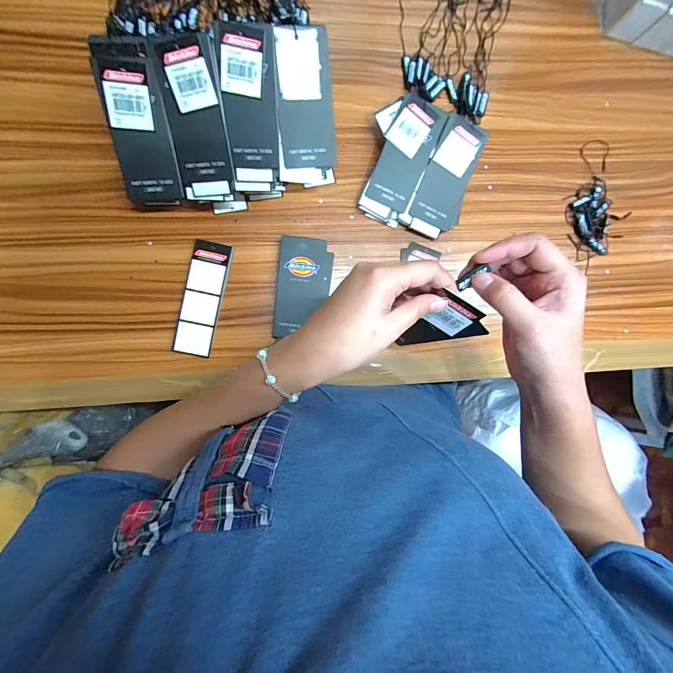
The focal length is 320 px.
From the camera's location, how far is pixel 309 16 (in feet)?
1.110

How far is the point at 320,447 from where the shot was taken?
21.6cm

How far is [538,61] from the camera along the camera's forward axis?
0.387m

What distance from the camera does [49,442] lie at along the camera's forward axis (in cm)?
38.4

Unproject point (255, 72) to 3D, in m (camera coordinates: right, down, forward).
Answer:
(-0.072, -0.234, 0.281)

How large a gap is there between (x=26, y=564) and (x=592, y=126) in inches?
26.15

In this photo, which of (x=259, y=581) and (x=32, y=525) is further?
(x=32, y=525)

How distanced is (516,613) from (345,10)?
53.5cm

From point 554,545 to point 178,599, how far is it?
18.8 cm

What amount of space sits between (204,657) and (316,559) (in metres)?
0.055

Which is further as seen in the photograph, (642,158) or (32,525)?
(642,158)

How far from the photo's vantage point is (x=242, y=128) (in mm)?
295

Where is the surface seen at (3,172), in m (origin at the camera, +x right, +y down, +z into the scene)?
(-0.336, -0.166, 0.319)

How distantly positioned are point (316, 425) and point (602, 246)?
0.412 meters

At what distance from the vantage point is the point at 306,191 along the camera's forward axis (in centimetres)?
35.0

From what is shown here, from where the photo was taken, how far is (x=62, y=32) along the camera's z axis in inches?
13.28

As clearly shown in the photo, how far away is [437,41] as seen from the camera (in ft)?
1.196

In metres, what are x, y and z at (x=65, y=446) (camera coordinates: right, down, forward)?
(-0.342, 0.139, 0.399)

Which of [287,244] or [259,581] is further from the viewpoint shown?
[287,244]

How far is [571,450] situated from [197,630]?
0.270 m

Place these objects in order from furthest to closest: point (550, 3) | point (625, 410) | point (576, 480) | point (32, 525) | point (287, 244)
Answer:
1. point (625, 410)
2. point (550, 3)
3. point (287, 244)
4. point (576, 480)
5. point (32, 525)

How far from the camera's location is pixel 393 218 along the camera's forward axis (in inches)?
14.03

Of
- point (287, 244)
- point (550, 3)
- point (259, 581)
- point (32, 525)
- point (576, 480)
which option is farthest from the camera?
point (550, 3)
